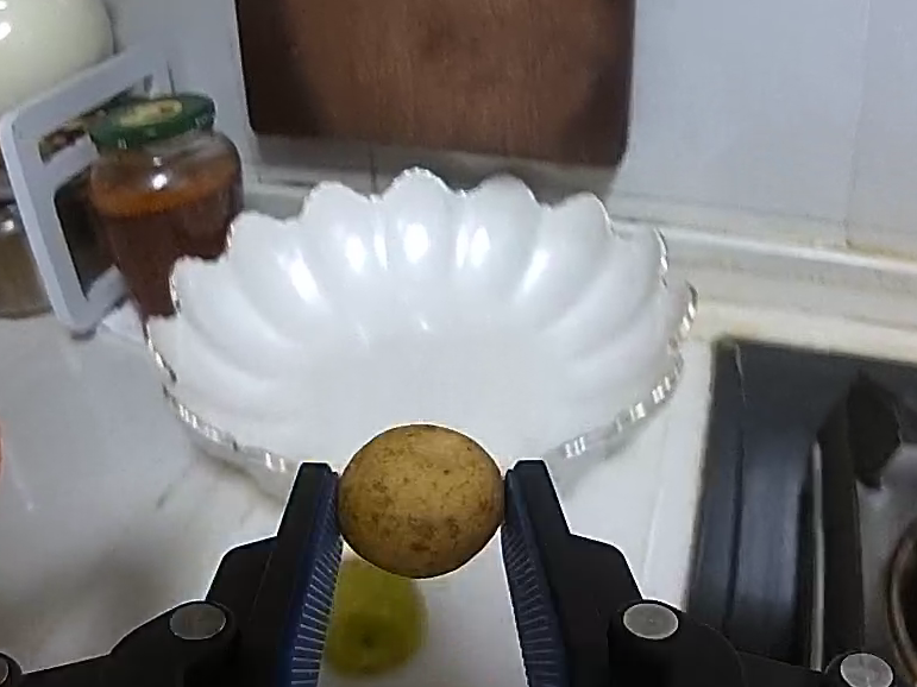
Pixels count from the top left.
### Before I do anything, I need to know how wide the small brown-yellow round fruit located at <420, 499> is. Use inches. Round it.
1 inch

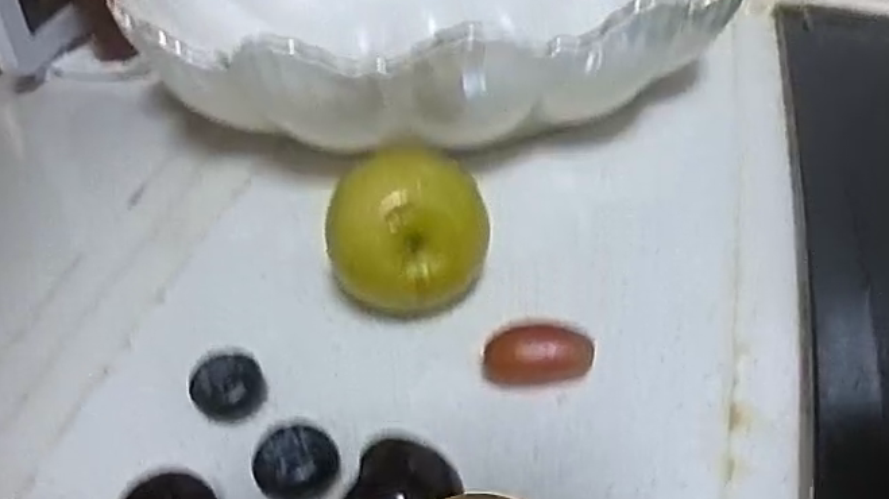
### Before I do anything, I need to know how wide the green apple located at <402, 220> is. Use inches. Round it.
2 inches

